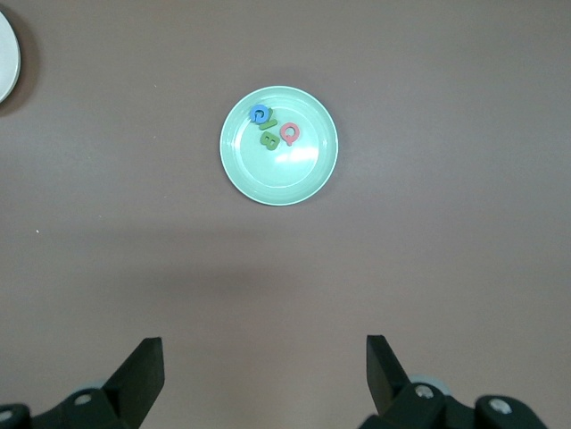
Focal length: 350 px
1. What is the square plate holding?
The plate is round; it holds small colourful letter-like pieces.
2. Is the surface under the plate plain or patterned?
Mostly plain
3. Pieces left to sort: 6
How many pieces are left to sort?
There are 6 pieces left to sort.
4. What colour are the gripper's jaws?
Black
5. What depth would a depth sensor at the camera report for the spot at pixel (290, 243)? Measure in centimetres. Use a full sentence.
The distance from the camera to the spot at pixel (290, 243) is 62 centimeters.
